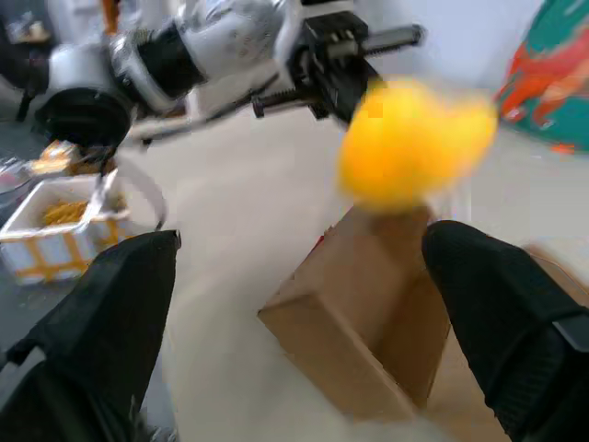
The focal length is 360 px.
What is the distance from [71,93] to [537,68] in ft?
2.152

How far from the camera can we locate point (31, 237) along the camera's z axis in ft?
3.410

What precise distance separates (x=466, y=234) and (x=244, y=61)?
0.825 feet

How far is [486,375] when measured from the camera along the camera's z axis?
0.230 ft

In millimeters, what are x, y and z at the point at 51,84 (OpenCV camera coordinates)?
(-171, -97, 262)

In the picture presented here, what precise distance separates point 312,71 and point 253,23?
0.255 feet

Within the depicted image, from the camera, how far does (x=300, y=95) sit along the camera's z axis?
0.746ft

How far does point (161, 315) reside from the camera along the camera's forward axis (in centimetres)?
8.5

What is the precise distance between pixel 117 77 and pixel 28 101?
65 mm

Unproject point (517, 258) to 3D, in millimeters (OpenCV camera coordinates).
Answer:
(45, 8, 70)

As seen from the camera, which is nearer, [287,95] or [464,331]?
[464,331]

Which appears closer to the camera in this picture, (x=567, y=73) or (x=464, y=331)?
(x=464, y=331)

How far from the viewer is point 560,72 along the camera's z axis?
55.2 cm

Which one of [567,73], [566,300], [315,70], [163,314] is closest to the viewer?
[566,300]

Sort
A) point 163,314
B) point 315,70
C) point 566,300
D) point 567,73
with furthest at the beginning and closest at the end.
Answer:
1. point 567,73
2. point 315,70
3. point 163,314
4. point 566,300

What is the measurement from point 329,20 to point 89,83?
17.9cm

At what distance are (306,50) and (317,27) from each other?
0.049ft

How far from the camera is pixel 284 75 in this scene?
233 millimetres

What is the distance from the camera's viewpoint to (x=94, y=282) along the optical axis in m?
0.065

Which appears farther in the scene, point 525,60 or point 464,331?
point 525,60

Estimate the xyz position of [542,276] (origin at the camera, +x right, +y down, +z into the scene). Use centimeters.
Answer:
(4.6, 1.1, 6.5)

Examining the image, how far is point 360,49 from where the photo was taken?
0.210 m

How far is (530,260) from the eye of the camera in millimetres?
70
